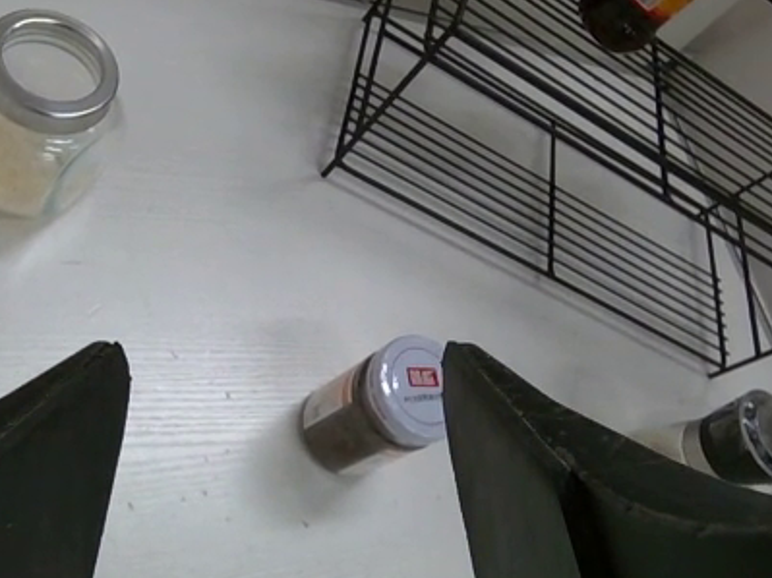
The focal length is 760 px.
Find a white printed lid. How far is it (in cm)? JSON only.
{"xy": [405, 379], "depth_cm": 41.4}
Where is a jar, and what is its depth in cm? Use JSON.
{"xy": [26, 116], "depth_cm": 37.3}
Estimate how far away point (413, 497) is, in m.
0.50
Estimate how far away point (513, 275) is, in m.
0.64
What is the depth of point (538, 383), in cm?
59.6
